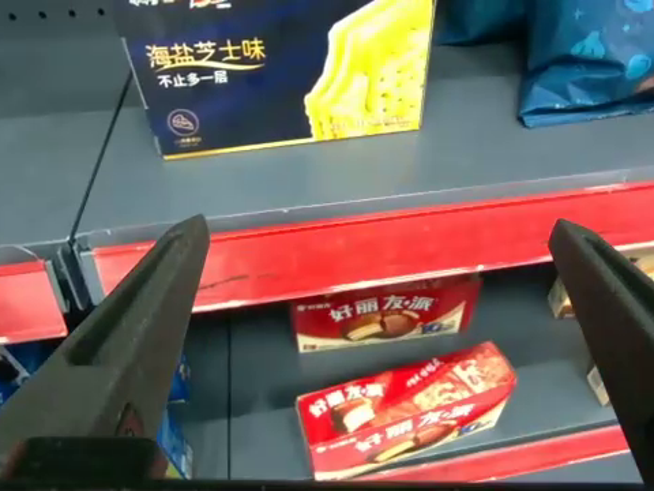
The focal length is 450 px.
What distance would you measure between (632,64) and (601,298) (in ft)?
0.805

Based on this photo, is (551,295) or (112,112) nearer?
(112,112)

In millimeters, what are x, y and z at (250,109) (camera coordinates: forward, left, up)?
(254, 43, 77)

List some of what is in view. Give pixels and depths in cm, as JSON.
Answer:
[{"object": "red price rail", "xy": [393, 239], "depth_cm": 23.4}]

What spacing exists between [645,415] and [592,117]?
26.2 cm

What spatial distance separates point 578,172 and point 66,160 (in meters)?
0.296

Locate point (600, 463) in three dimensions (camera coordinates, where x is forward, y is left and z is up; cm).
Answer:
(50.6, -32.3, -25.7)

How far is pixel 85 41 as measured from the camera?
0.397 metres

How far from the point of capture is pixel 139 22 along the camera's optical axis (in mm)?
216

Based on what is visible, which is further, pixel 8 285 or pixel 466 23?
pixel 466 23

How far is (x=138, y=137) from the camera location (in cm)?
28.5

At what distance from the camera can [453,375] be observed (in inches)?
17.97

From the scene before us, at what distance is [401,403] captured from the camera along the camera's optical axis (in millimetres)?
440

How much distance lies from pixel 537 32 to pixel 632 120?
0.089 meters

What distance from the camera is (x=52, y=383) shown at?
0.072m

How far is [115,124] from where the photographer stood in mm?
297

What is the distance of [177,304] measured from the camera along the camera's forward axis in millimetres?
101

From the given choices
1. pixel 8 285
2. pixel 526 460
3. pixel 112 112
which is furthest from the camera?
pixel 526 460
